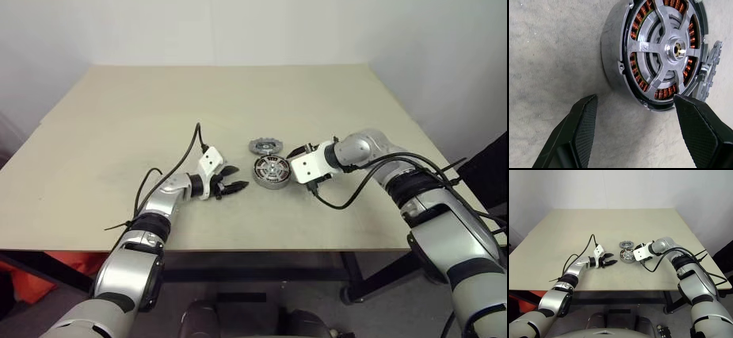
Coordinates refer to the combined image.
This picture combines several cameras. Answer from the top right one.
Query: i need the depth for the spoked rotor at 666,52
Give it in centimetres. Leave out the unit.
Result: 10.6
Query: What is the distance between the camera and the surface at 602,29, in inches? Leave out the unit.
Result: 3.9
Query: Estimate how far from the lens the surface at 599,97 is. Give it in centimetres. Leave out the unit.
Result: 10.9
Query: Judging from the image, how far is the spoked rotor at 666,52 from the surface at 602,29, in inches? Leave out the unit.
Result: 2.0
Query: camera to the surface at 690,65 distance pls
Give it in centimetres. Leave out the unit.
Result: 14.3
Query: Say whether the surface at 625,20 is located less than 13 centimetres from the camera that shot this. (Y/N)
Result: Y
